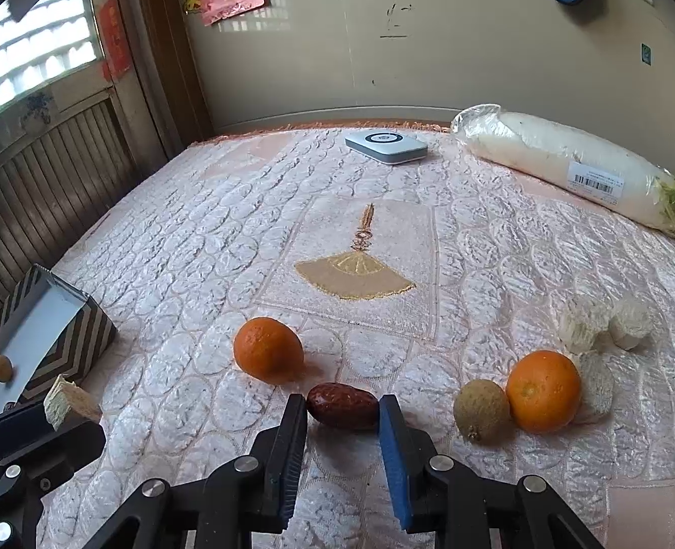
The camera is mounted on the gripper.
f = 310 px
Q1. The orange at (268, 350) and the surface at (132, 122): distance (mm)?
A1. Around 680 millimeters.

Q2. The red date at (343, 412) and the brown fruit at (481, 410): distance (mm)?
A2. Around 53 millimeters.

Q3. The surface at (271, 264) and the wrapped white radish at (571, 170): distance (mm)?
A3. Around 285 millimeters.

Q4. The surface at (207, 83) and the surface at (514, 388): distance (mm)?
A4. Around 841 millimeters.

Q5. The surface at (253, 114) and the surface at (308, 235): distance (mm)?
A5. Around 599 millimeters.

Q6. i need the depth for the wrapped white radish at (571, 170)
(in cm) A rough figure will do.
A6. Around 22 centimeters.

